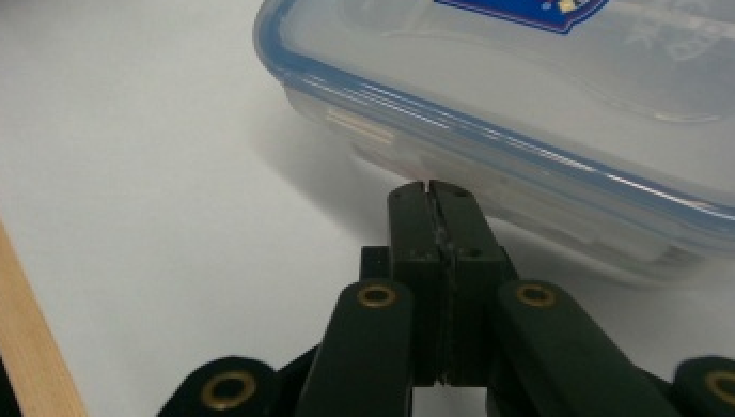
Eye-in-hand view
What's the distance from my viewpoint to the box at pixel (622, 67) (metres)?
0.118 metres.
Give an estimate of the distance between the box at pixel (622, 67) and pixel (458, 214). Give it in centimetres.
6.9 centimetres.
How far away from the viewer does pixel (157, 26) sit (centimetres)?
21.4 centimetres.
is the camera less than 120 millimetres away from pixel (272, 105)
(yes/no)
No.
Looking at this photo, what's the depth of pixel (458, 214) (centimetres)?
9.0 centimetres.
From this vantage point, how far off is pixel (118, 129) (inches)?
7.6 inches.
